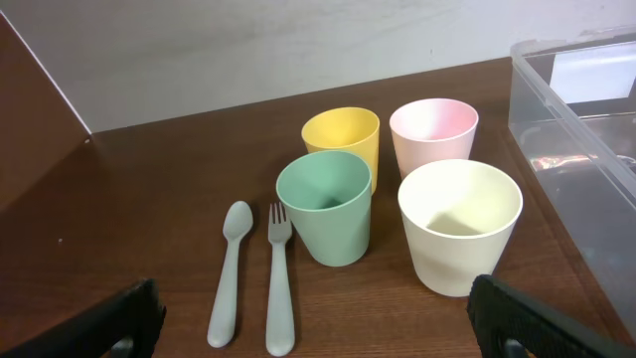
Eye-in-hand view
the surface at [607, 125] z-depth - 36.4cm
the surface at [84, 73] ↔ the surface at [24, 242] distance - 34.8cm
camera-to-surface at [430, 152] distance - 27.5cm
